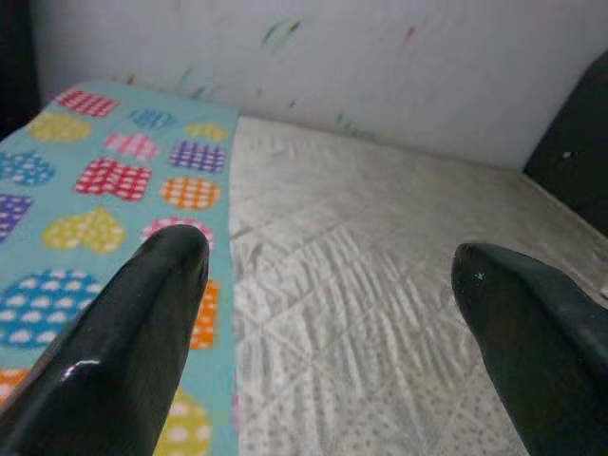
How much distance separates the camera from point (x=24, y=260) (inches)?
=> 21.9
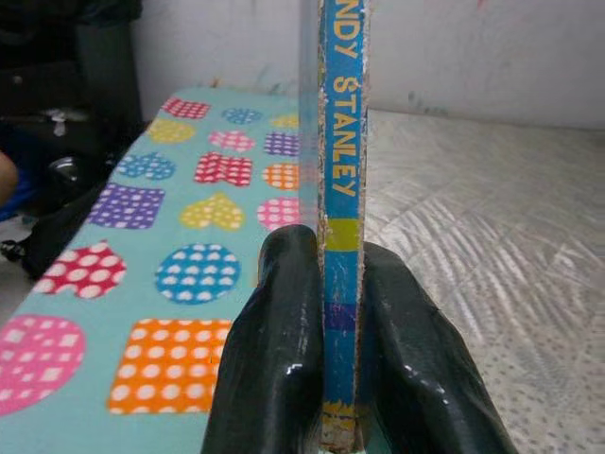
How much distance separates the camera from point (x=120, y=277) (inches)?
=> 22.7
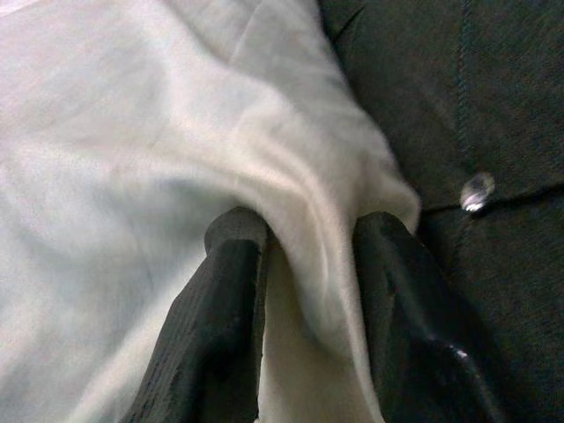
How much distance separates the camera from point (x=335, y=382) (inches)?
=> 3.4
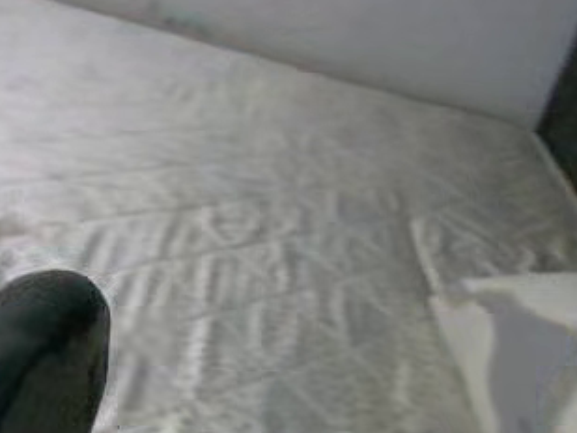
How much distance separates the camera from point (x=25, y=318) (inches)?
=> 3.3
